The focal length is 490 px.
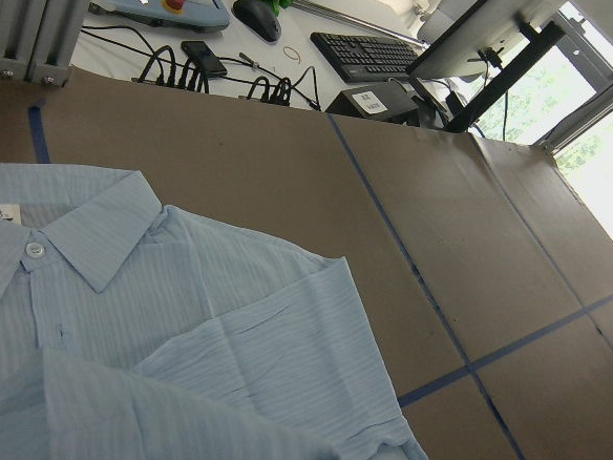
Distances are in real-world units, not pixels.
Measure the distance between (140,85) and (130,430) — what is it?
0.36 m

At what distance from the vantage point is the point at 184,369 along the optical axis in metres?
0.36

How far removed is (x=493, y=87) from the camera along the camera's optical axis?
3.459ft

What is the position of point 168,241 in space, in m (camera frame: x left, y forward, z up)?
(0.119, 0.421, -0.010)

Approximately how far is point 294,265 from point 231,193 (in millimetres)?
99

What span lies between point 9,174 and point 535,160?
3.718 feet

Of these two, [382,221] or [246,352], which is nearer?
[246,352]

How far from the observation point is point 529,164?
114.0 centimetres

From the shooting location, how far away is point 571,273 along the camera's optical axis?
90.3 cm

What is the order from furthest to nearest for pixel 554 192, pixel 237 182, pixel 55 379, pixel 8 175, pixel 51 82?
pixel 554 192
pixel 237 182
pixel 51 82
pixel 8 175
pixel 55 379

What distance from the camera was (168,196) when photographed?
0.46 metres

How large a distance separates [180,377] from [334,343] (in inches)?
6.04

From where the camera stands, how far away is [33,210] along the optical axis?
370mm

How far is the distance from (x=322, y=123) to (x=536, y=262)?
0.45m

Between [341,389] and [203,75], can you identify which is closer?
[341,389]

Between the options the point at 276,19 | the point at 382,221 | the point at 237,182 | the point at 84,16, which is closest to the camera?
the point at 84,16

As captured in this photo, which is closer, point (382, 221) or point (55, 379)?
point (55, 379)

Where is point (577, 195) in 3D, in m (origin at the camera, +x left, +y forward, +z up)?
(-0.677, 1.213, 0.085)

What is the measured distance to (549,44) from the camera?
980 millimetres

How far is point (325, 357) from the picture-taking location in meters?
0.45

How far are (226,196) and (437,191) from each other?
0.41 metres

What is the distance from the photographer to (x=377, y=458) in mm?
412

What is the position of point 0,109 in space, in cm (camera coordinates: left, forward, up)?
(25.3, 40.3, 9.9)
